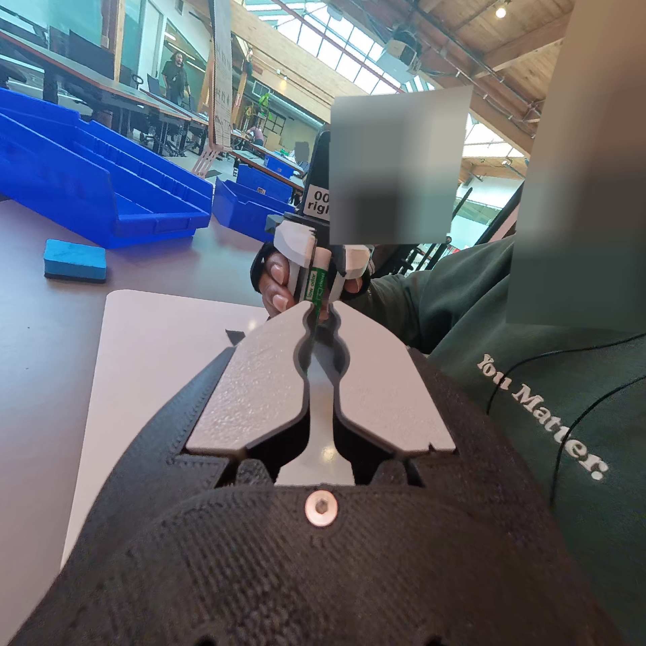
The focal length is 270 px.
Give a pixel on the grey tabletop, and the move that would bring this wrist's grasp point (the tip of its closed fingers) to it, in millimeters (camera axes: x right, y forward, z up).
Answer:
[42, 332], offset (-233, 80, -17)

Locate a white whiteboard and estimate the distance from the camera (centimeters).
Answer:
(157, 367), 24.6 centimeters

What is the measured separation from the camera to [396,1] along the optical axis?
3657 millimetres

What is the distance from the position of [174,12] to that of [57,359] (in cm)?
742.6

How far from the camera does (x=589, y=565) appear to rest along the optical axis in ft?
0.57

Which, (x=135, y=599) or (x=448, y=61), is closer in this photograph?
(x=135, y=599)

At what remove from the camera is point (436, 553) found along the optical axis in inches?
1.76

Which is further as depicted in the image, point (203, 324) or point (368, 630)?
point (203, 324)

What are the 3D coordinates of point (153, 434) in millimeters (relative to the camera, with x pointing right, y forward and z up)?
(-42, 67, -27)

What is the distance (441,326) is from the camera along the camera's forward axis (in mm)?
411

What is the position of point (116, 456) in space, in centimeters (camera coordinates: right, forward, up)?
(-13.5, 17.6, -8.7)

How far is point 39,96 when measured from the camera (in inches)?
119.40

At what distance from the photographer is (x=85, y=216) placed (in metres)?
0.34

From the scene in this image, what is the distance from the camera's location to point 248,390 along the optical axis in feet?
0.26

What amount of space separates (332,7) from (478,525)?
229.90 inches

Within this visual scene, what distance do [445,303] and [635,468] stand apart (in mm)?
248

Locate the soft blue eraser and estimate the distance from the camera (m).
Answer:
(75, 260), 0.285 m

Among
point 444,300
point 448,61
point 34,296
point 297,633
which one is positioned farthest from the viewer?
point 448,61

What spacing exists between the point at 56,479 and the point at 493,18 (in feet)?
17.93

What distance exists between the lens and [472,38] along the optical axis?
12.289ft
